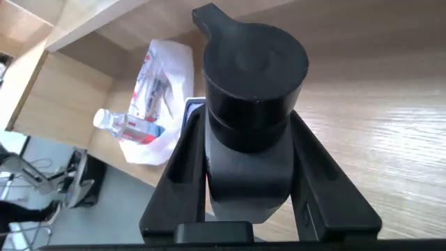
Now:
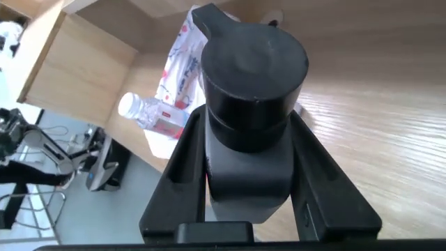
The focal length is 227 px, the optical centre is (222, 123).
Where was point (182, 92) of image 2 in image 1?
[150, 109]
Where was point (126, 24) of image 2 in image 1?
[102, 57]
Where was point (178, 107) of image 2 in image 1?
[148, 120]
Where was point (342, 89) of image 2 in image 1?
hidden
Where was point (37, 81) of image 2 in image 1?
[23, 111]
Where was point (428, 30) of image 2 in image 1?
[308, 47]
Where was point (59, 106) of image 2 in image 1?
[44, 132]
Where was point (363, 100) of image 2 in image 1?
hidden
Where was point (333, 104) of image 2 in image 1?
hidden
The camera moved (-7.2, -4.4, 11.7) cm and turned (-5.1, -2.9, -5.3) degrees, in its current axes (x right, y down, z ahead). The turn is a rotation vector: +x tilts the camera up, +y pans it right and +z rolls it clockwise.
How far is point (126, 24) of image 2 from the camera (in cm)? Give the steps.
Same point in image 1: (102, 57)
Lens distortion: small
Without the rotation = (102, 57) rotated by (5.1, 2.9, 5.3) degrees = (120, 26)
Disparity in x = 120 - 126 = -6 px, too small to triangulate
Depth by eye ~ 78.9 cm
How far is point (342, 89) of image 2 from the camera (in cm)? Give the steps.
Same point in image 1: hidden, so can't triangulate
Depth by eye ~ 34.7 cm
